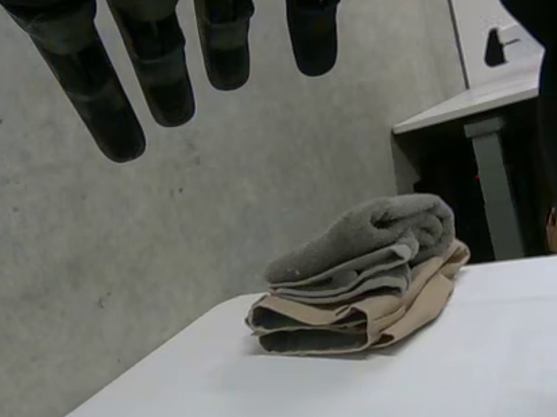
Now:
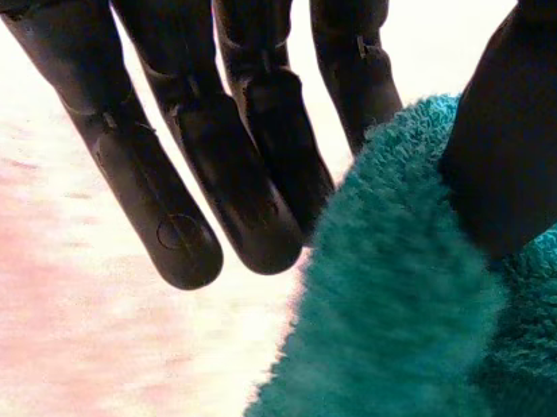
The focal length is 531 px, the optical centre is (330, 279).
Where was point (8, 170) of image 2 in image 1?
out of view
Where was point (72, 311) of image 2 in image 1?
out of view
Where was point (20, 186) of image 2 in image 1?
out of view
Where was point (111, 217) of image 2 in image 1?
out of view
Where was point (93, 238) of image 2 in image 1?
out of view
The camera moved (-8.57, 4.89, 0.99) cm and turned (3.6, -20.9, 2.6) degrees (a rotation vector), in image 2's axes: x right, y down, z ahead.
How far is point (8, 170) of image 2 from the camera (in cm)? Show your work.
In image 1: out of view, so can't triangulate
Depth ≈ 53.4 cm
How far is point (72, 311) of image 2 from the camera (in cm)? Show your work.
In image 1: out of view, so can't triangulate
Depth ≈ 54.8 cm
